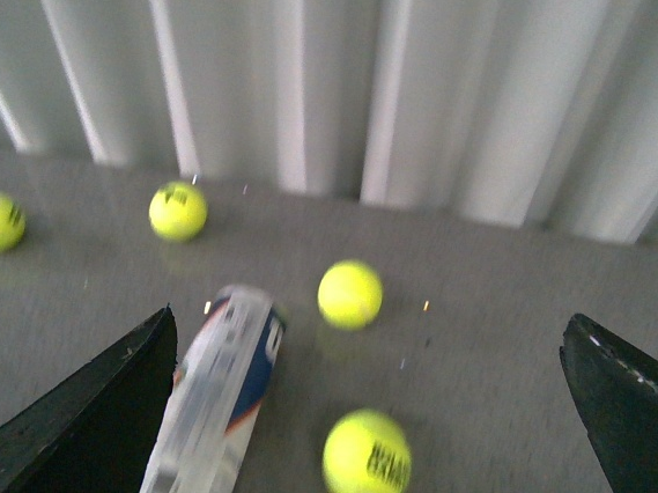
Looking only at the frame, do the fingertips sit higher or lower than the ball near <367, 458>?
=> higher
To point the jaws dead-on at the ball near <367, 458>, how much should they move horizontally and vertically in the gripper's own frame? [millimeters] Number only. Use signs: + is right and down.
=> 22, 252
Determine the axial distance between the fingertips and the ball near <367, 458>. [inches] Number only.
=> 5.1
